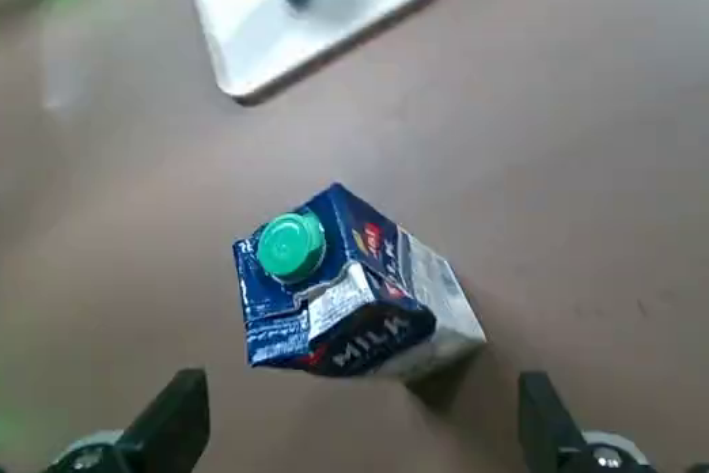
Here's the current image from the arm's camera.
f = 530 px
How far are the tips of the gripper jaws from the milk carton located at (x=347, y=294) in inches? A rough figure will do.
about 3 inches

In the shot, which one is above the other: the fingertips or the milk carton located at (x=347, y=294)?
the milk carton located at (x=347, y=294)

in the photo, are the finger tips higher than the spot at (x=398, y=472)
yes

